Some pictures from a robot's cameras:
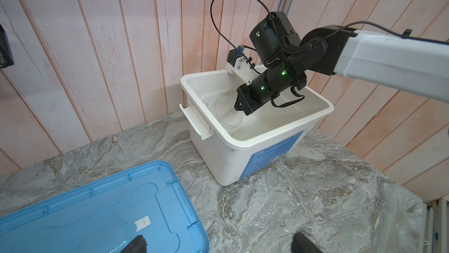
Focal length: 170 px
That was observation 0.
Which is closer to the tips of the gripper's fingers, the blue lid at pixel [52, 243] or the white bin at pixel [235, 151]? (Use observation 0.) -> The white bin.
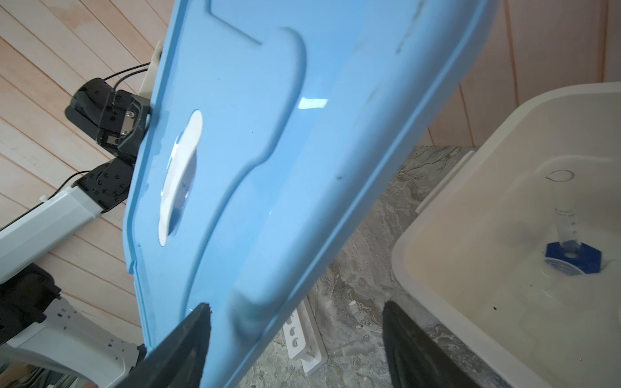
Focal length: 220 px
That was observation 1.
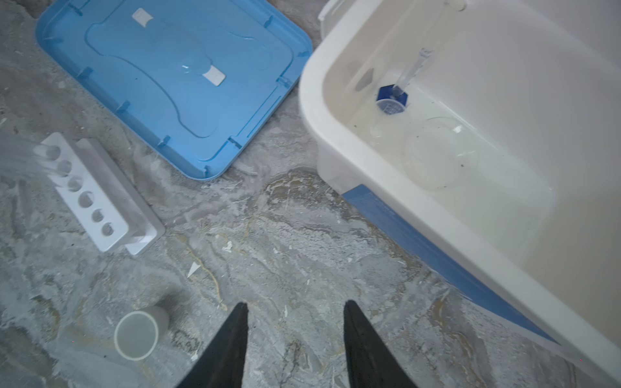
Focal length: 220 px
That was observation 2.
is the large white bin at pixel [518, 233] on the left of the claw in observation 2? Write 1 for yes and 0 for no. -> 0
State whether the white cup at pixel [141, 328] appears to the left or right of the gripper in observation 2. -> Left.
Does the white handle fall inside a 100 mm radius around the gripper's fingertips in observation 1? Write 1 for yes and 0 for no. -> 0
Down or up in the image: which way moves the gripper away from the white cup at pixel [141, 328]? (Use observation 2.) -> Up.
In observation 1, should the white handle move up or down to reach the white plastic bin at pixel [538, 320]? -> Down.
